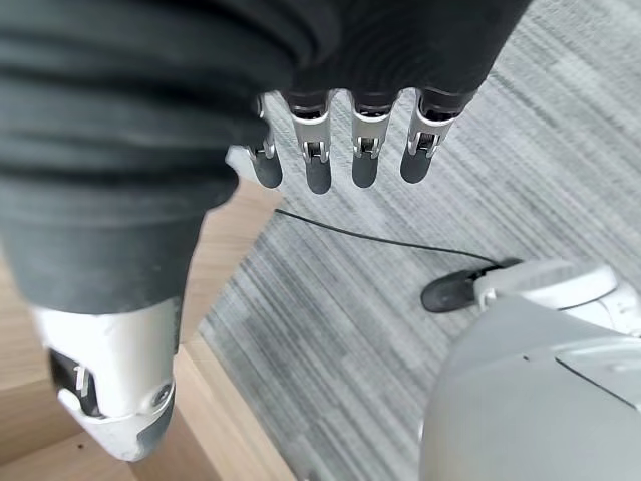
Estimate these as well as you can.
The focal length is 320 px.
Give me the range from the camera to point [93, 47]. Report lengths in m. 0.039 m
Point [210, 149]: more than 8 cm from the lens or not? no
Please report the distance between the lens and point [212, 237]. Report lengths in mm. 536 mm
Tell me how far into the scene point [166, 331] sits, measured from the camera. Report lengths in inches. 3.7 in
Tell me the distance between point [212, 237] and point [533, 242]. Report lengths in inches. 21.3 in
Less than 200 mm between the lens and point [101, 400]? yes
